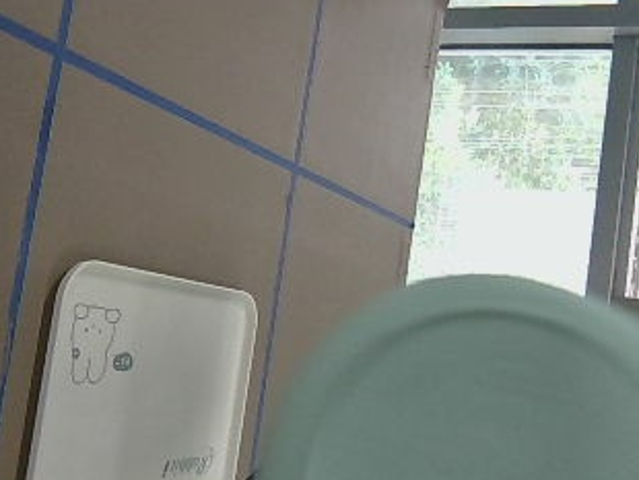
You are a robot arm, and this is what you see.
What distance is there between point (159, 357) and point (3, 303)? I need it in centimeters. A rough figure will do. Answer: 21
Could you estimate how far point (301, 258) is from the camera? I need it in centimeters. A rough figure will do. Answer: 111
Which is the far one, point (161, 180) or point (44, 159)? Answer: point (161, 180)
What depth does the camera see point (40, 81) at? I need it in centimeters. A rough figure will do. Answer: 70
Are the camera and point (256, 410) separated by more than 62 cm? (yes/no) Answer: yes
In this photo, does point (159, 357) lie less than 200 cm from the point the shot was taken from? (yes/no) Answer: yes
